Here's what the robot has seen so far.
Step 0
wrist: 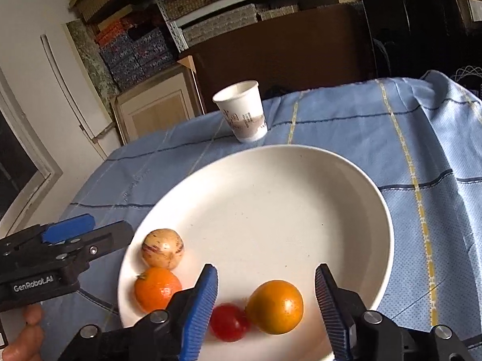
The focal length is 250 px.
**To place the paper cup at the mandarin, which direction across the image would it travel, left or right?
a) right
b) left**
b

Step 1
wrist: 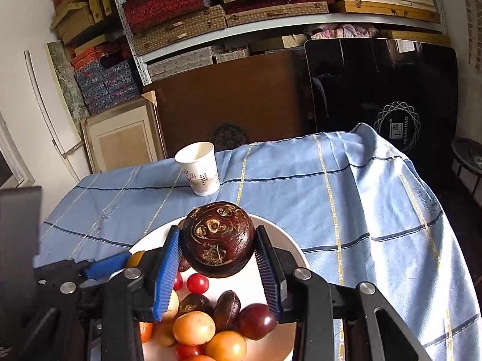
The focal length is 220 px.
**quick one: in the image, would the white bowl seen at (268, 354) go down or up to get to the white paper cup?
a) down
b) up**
b

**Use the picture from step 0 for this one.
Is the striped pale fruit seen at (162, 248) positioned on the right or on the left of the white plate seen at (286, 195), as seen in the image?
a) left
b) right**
a

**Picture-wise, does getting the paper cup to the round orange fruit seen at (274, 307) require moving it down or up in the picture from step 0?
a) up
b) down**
b

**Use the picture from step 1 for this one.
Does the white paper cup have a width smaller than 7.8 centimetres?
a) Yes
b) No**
a

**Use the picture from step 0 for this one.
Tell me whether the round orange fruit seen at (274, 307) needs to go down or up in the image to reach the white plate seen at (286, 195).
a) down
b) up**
b

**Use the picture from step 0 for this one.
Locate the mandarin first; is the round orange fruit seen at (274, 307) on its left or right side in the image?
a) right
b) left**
a

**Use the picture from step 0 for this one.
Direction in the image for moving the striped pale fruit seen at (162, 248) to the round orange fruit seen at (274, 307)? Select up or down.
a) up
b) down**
b

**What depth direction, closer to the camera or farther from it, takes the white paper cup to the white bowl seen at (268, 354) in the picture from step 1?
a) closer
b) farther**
a

